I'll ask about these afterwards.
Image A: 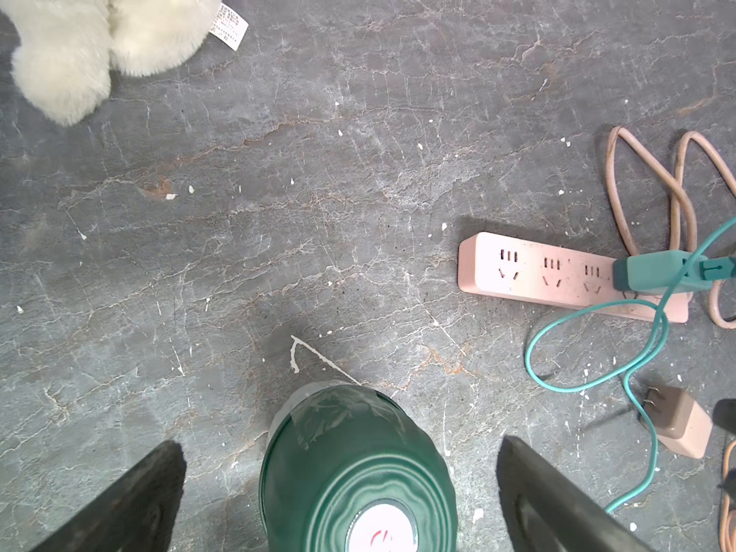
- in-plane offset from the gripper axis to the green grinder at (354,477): right by 6 mm; down by 30 mm
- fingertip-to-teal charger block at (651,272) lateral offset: right by 245 mm
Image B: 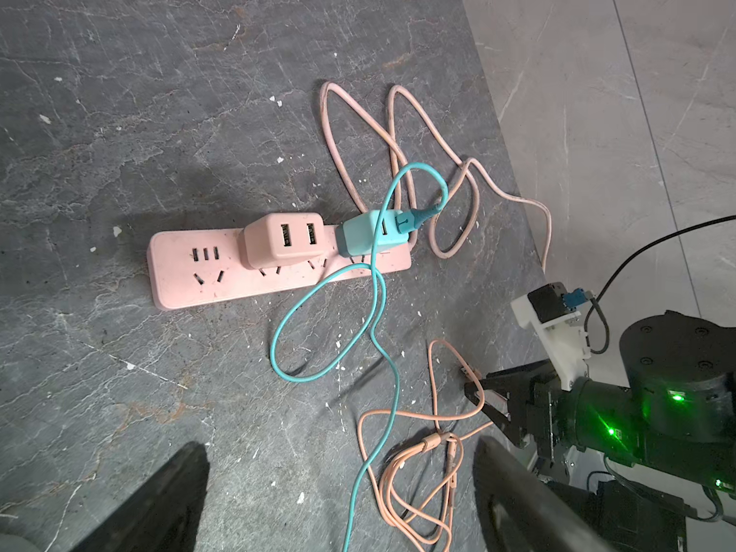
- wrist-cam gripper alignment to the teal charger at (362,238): right by 17 mm; up by 2 mm
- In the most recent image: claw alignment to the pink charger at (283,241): left by 32 mm; up by 20 mm
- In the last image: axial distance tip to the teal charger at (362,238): 171 mm
